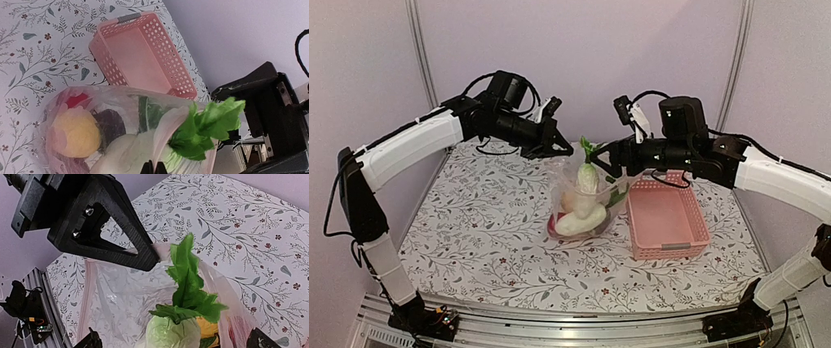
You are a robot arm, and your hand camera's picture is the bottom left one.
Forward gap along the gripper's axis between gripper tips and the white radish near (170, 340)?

Approx. 28 mm.

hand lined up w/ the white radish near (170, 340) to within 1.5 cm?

No.

